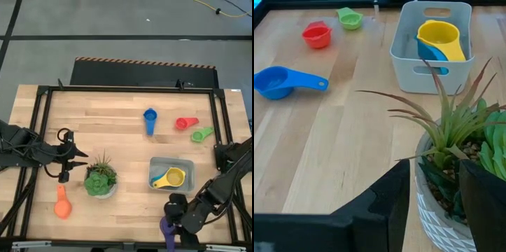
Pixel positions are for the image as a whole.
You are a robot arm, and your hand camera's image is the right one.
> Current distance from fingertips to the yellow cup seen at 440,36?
39.5 centimetres.
